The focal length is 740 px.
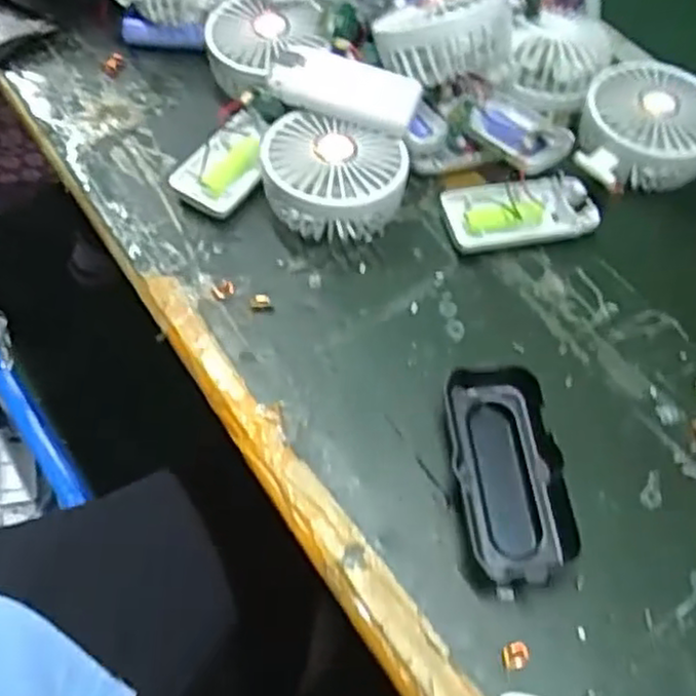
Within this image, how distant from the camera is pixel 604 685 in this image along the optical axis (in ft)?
1.087

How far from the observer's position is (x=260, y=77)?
1.589ft

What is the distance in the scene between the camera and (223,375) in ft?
1.345

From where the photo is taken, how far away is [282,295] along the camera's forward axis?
437 mm

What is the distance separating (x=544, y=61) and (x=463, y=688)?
38.3 cm

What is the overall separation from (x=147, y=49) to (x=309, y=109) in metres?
0.175

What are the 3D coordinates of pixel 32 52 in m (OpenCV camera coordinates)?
(-0.233, -0.218, 0.543)

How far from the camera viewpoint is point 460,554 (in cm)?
36.1

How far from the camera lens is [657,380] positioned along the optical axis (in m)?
0.411

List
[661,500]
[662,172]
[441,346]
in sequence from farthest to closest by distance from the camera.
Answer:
1. [662,172]
2. [441,346]
3. [661,500]

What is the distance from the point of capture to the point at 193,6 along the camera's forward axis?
53.0cm

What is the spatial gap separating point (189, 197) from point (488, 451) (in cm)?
24.4

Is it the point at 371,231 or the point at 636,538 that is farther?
the point at 371,231

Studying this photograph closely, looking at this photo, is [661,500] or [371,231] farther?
[371,231]

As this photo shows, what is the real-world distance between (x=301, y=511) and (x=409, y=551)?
0.188 ft

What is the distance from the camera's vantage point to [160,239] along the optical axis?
460 millimetres

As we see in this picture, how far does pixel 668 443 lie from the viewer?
15.38 inches

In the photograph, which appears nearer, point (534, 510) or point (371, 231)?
point (534, 510)

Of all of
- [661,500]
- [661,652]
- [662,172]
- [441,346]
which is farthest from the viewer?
[662,172]

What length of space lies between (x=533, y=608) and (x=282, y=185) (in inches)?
10.33

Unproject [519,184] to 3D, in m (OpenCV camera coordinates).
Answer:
(0.108, -0.103, 0.464)

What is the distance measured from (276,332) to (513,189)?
0.572ft

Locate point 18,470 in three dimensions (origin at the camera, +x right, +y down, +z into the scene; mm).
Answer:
(-396, 148, 887)
